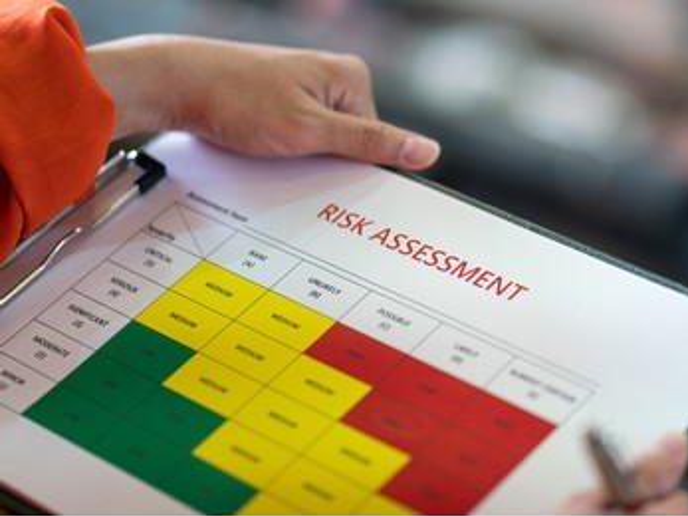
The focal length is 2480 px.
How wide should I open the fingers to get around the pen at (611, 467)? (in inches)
approximately 0.5 inches
